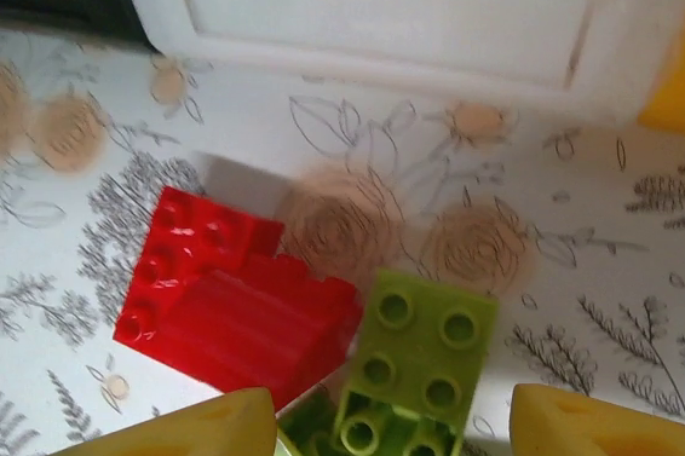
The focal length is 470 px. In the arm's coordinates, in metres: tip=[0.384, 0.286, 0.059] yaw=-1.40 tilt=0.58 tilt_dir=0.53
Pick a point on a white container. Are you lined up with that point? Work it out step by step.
White container: at (559, 23)
Spot straight below the gripper: (412, 383)
Offset right in the image ≈ 0.035 m
Offset up in the image ≈ 0.073 m
Image right, in the arm's axes = (cos(yaw), sin(yaw)) = (cos(-1.40), sin(-1.40)) = (0.170, -0.985)
Image up, in the arm's axes = (-sin(yaw), cos(yaw)) = (0.985, 0.170)
Move = offset right × image right + offset up × image up = 0.035 × (0.170, -0.985) + 0.073 × (0.985, 0.170) = (0.078, -0.022) m
Target = tip + move = (0.384, 0.286) + (0.078, -0.022) = (0.462, 0.264) m
Length of the move = √(0.078² + (-0.022)²) = 0.081 m
Lined up (within 0.02 m)? 0.081 ≥ 0.02, so no
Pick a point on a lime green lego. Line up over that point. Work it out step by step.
Lime green lego: at (416, 364)
Spot straight below the gripper: (412, 383)
Offset right in the image ≈ 0.001 m
Offset up in the image ≈ 0.005 m
Image right, in the arm's axes = (cos(yaw), sin(yaw)) = (cos(-1.40), sin(-1.40)) = (0.170, -0.985)
Image up, in the arm's axes = (-sin(yaw), cos(yaw)) = (0.985, 0.170)
Move = offset right × image right + offset up × image up = 0.001 × (0.170, -0.985) + 0.005 × (0.985, 0.170) = (0.005, 0.000) m
Target = tip + move = (0.384, 0.286) + (0.005, 0.000) = (0.389, 0.286) m
Length of the move = √(0.005² + 0.000²) = 0.005 m
Lined up already (within 0.02 m)? 0.005 < 0.02, so yes
